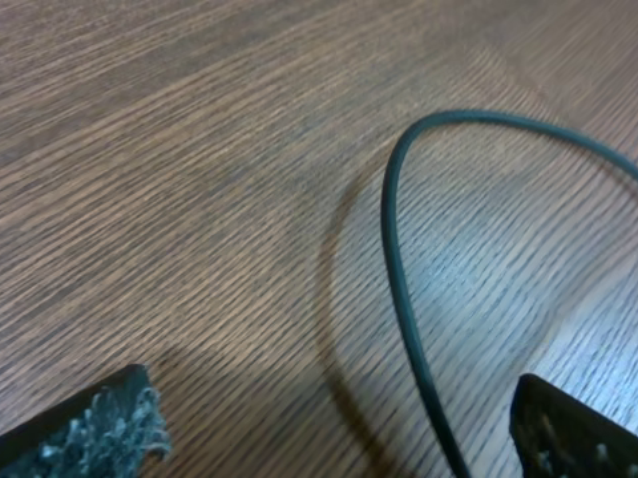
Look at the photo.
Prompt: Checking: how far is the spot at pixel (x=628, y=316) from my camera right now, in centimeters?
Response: Around 14.4 cm

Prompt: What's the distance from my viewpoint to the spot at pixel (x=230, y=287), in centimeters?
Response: Around 11.7 cm

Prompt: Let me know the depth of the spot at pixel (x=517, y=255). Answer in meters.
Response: Around 0.143 m

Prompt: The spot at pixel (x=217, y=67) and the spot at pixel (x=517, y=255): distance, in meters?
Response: Around 0.119 m

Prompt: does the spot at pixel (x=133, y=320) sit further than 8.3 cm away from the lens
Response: Yes

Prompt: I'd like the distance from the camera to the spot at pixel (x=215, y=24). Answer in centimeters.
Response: Around 15.2 cm

